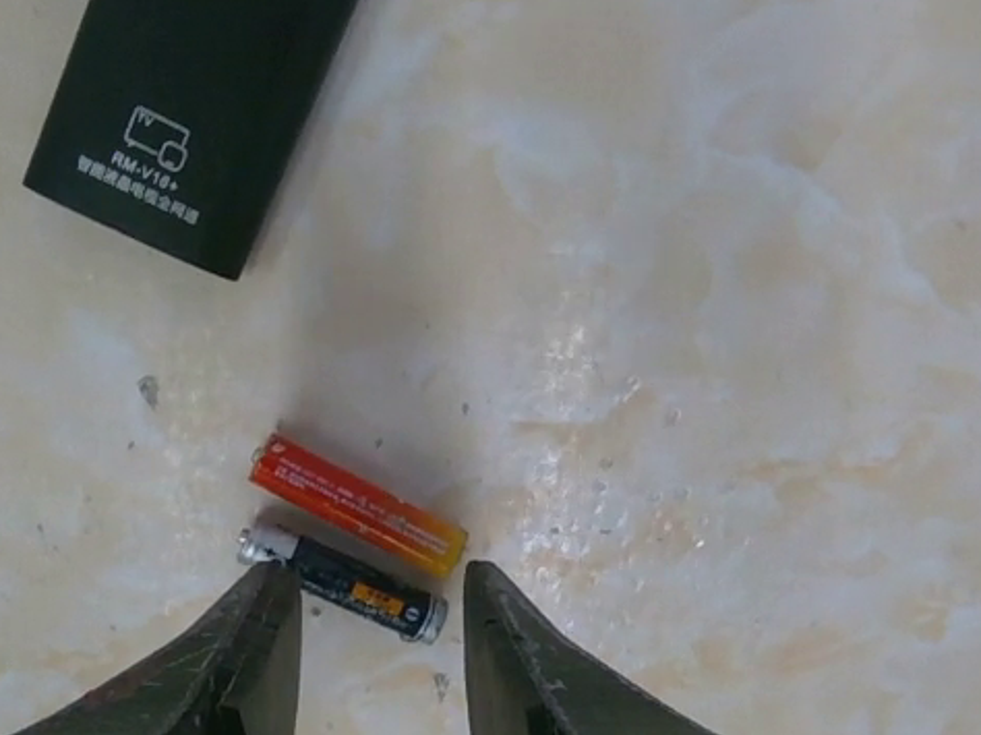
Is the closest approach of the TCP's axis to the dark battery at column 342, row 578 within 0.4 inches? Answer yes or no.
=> no
